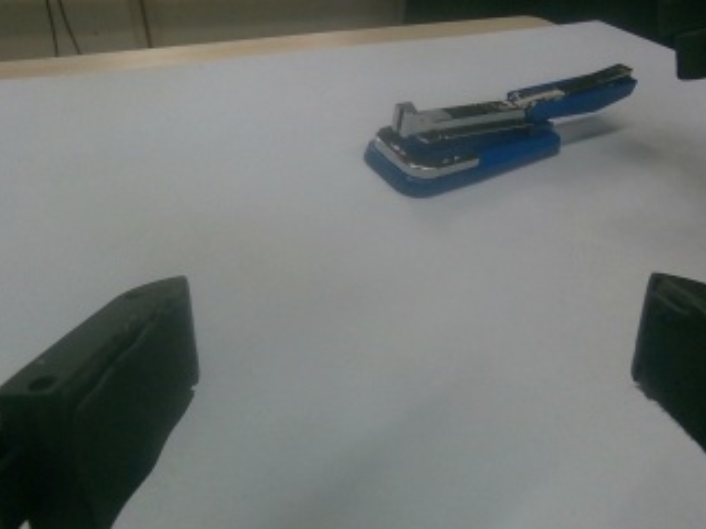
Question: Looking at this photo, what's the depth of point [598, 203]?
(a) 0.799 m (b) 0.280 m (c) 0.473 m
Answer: (b)

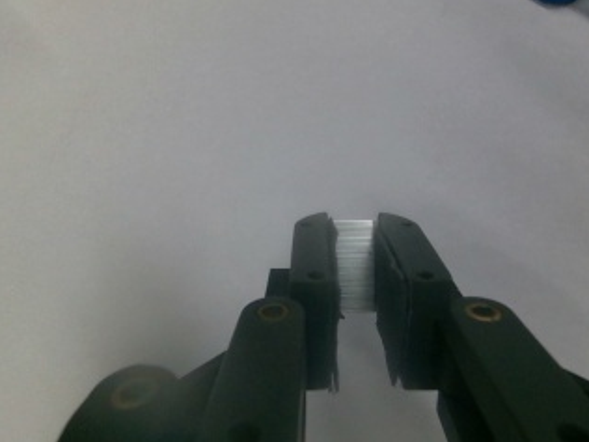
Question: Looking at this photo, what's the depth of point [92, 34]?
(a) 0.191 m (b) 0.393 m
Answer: (a)

